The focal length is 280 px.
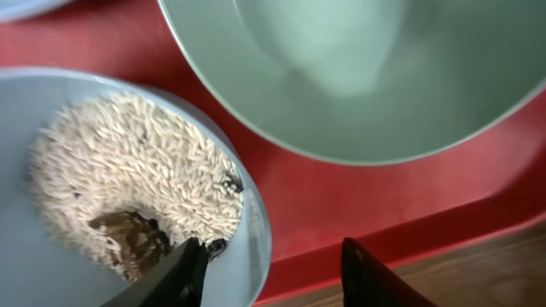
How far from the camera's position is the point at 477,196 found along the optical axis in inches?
6.02

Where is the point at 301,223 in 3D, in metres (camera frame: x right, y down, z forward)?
(0.015, 0.038, 0.153)

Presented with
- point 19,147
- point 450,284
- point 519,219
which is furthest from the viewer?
point 450,284

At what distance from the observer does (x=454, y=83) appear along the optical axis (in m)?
0.091

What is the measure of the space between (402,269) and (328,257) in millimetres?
56

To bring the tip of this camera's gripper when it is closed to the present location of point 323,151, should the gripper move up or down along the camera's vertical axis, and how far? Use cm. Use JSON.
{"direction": "up", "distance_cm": 3.5}

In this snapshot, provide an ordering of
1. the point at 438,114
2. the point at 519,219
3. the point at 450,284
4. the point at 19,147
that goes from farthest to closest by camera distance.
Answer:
the point at 450,284
the point at 519,219
the point at 19,147
the point at 438,114

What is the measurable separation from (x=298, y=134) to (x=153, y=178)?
71mm

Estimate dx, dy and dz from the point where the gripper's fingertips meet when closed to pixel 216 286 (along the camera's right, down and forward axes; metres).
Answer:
(-0.026, 0.028, 0.033)

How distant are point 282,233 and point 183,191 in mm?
62

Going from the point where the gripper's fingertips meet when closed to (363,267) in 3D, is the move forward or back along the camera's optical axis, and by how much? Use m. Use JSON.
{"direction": "back", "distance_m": 0.024}

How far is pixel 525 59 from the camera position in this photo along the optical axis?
79 millimetres

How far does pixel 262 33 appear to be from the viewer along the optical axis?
108 millimetres

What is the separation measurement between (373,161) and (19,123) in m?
0.125

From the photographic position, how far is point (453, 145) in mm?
80

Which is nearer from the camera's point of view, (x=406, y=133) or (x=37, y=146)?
(x=406, y=133)

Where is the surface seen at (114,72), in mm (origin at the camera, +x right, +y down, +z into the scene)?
(-66, -34, 115)

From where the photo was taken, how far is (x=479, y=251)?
173 millimetres

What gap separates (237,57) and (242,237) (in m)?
0.078

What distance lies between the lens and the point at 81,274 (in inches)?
5.09

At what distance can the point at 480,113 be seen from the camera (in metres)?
0.080

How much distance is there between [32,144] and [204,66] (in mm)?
92

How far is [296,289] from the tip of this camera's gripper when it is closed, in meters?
0.070

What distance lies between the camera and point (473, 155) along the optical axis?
0.468ft

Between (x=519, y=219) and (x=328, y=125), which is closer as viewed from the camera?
(x=328, y=125)

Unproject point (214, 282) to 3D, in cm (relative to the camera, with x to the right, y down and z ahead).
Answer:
(-2.8, 6.1, 13.0)

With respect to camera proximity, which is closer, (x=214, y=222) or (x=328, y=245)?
(x=214, y=222)
